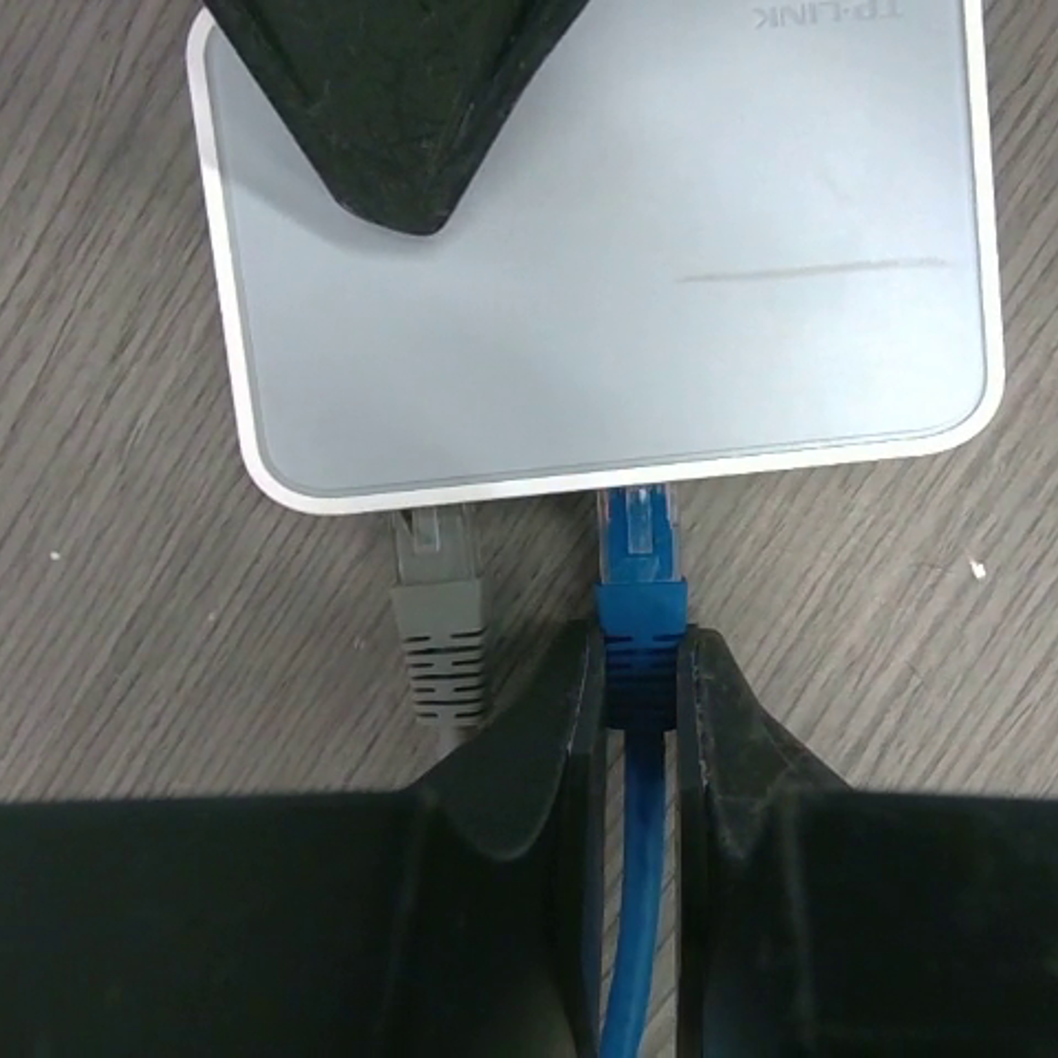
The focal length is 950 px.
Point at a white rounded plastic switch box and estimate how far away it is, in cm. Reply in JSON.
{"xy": [695, 298], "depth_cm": 12.5}
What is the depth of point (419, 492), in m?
0.127
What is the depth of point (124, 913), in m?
0.032
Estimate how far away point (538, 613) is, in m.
0.152
